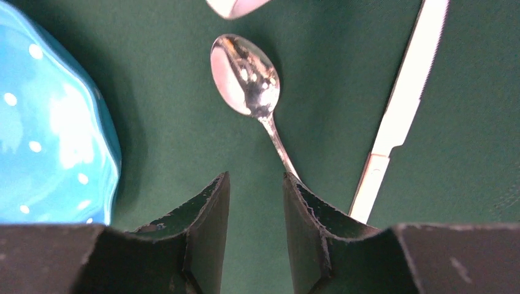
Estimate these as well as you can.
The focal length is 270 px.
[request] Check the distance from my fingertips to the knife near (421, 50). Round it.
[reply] about 12 cm
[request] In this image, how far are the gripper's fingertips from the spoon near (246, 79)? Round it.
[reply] about 5 cm
